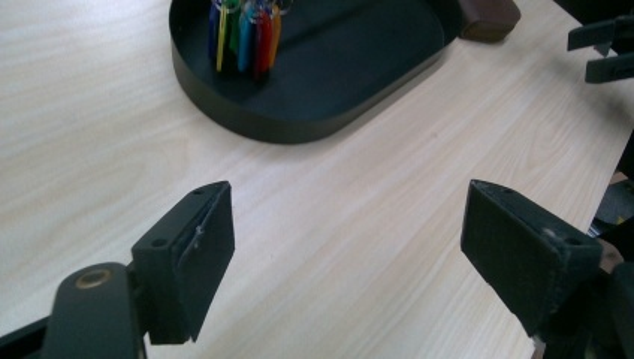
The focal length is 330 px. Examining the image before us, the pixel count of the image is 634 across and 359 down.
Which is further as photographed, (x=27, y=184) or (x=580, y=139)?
(x=580, y=139)

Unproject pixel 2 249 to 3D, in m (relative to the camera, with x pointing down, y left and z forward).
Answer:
(0.033, 0.151, 0.155)

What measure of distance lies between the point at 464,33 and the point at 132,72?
0.323 metres

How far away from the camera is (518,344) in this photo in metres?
0.213

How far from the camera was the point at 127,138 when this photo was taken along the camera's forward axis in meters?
0.196

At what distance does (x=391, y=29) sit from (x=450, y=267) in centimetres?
23.3

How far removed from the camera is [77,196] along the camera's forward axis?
6.86 inches

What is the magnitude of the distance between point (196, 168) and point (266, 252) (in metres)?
0.068

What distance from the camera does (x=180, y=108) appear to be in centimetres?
21.6

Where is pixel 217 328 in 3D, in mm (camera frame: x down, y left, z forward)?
(77, 51, 167)

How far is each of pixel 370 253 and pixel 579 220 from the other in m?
0.209

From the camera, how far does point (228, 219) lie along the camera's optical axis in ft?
0.306

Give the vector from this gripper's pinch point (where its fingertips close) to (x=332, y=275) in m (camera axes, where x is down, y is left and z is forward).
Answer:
(0.051, 0.000, 0.083)

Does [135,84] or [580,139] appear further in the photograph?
[580,139]

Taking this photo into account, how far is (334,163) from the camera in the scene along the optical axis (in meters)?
0.233

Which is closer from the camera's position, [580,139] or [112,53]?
[112,53]

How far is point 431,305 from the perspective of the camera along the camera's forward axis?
0.680 feet

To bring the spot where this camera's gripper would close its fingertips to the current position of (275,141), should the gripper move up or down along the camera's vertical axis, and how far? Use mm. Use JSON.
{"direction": "up", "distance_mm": 34}

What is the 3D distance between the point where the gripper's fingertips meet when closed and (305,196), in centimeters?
10.3

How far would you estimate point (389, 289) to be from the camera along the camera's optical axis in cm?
20.4

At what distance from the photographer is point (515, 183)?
0.918 ft

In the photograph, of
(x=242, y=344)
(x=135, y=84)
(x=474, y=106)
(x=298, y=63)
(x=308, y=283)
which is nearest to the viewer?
(x=242, y=344)

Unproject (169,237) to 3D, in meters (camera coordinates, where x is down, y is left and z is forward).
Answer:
(0.012, 0.031, 0.067)

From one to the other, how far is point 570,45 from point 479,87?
0.145 m

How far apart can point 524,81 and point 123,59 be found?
0.387 meters

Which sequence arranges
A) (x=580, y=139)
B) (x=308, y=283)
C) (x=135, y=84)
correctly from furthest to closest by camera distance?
(x=580, y=139)
(x=135, y=84)
(x=308, y=283)

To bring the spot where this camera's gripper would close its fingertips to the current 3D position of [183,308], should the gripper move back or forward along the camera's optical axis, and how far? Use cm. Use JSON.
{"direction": "back", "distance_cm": 4.6}
